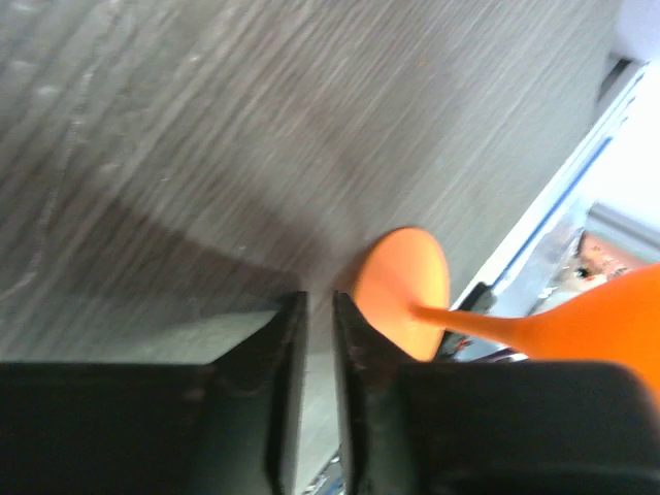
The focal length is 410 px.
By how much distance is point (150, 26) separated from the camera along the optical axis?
67mm

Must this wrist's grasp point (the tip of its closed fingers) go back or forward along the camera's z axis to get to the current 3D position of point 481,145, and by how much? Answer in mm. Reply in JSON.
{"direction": "forward", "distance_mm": 39}

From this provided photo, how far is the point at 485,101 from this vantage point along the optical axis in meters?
0.167

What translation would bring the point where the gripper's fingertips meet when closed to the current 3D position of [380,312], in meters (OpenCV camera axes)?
(0.029, 0.012, 0.048)

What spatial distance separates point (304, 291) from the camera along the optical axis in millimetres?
149

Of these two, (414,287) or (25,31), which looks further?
(414,287)

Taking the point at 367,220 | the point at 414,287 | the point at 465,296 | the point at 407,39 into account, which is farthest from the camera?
the point at 465,296

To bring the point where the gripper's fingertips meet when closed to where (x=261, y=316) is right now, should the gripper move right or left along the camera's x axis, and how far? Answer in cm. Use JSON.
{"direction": "left", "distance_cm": 1.9}

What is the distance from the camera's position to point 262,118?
0.308 ft

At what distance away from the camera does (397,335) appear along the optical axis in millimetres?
219

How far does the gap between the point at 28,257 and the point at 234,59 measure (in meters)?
0.054

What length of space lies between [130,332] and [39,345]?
0.065ft

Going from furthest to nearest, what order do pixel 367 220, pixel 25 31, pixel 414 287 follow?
pixel 414 287 → pixel 367 220 → pixel 25 31

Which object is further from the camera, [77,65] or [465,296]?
[465,296]

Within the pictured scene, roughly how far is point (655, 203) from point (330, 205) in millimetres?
504

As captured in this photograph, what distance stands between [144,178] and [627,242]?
2.081 feet

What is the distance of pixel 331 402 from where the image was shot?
0.806ft

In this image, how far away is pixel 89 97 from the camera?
67mm

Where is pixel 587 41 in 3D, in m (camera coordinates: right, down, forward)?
(0.138, -0.111, 0.211)

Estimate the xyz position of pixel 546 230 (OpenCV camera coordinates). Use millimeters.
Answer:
(215, -21, 391)

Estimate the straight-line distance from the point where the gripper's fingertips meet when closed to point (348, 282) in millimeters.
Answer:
26

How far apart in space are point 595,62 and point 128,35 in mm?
271

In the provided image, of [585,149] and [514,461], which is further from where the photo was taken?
[585,149]

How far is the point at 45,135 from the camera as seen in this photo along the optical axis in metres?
0.066

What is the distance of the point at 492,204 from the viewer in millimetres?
251

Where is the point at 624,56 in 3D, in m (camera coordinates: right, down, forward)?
(0.237, -0.155, 0.317)
